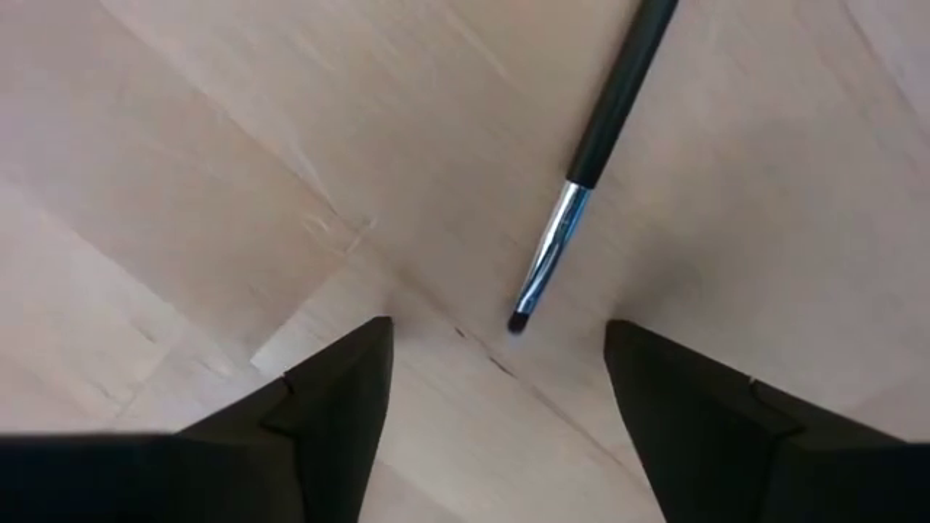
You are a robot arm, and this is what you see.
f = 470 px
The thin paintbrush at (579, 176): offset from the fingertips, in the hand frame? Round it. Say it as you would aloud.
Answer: Right one centimetre, up four centimetres, back zero centimetres
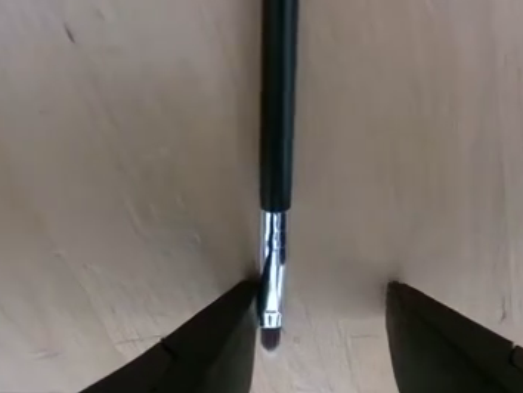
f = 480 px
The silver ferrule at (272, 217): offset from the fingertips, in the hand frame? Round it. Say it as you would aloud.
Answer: Left one centimetre, up three centimetres, back two centimetres
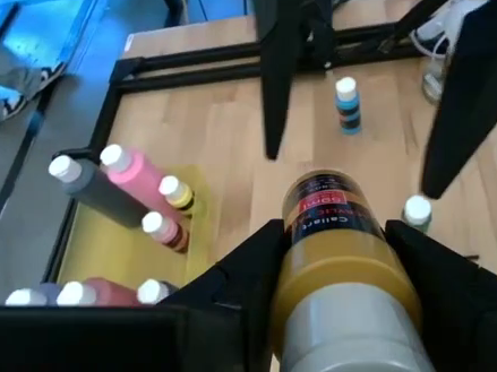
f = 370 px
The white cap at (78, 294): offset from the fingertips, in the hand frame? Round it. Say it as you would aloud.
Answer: Left twenty-three centimetres, down eighteen centimetres, forward nineteen centimetres
